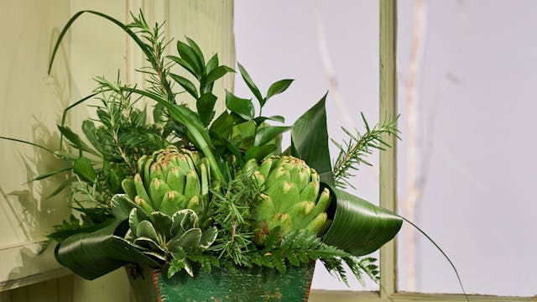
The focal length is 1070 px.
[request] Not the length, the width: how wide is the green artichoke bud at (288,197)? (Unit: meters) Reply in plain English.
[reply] The width across the green artichoke bud at (288,197) works out to 0.095 meters.
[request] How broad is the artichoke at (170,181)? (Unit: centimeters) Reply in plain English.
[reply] The artichoke at (170,181) is approximately 9.2 centimeters in width.
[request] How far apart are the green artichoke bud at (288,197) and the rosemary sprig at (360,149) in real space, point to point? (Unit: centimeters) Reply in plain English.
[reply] distance from the green artichoke bud at (288,197) to the rosemary sprig at (360,149) is roughly 16.5 centimeters
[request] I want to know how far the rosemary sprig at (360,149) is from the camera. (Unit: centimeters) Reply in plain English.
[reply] The rosemary sprig at (360,149) lies at roughly 126.0 centimeters from the camera.
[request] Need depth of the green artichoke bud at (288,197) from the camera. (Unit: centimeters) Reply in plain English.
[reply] Along the camera's viewing axis, the green artichoke bud at (288,197) is 112.9 centimeters out.
